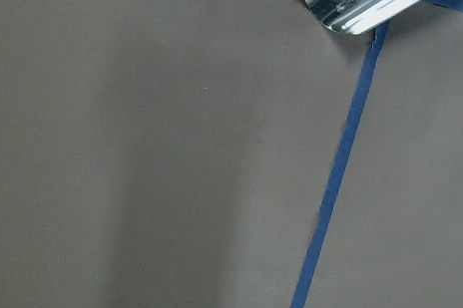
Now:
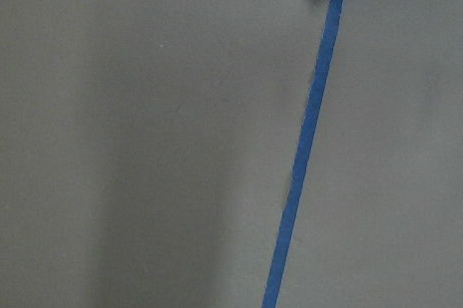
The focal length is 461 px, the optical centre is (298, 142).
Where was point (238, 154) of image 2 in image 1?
[271, 192]
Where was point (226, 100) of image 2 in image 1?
[262, 141]
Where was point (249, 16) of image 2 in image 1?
[291, 66]
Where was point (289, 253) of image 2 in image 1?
[311, 288]
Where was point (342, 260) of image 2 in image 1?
[360, 297]
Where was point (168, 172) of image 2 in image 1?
[203, 205]
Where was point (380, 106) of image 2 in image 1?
[405, 156]
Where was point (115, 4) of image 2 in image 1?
[167, 47]
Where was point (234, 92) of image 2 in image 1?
[271, 134]
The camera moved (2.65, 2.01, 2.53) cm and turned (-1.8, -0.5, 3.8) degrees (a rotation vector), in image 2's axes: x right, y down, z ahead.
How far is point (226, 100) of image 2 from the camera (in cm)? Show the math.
Same point in image 1: (262, 141)
Lens distortion: small
Corrected for the turn = (262, 141) rotated by (1.8, 0.5, -3.8) degrees = (266, 129)
Disparity in x = 266 - 226 = 40 px
Pixels from centre = 266 - 298 = -32 px
Depth = (focal length · move right - pixels from centre · move ahead) / disparity = (461 · 2.65 - (-32) · 2.53) / 40 = (1221.65 - (-80.96)) / 40 = 1302.61 / 40 = 32.6 cm
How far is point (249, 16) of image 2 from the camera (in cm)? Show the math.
Same point in image 1: (291, 66)
Lens distortion: small
Corrected for the turn = (291, 66) rotated by (1.8, 0.5, -3.8) degrees = (289, 52)
Disparity in x = 289 - 249 = 40 px
Pixels from centre = 289 - 298 = -9 px
Depth = (focal length · move right - pixels from centre · move ahead) / disparity = (461 · 2.65 - (-9) · 2.53) / 40 = (1221.65 - (-22.77)) / 40 = 1244.42 / 40 = 31.1 cm
